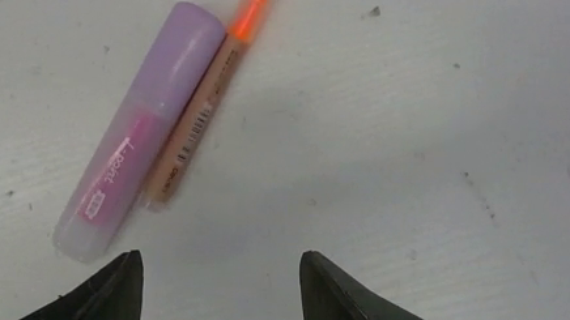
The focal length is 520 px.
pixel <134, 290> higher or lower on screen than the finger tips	lower
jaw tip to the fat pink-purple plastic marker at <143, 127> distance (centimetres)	8.2
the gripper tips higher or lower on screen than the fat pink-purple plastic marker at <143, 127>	lower
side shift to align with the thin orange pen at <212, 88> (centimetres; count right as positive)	-0.4
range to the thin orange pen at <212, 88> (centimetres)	21.4
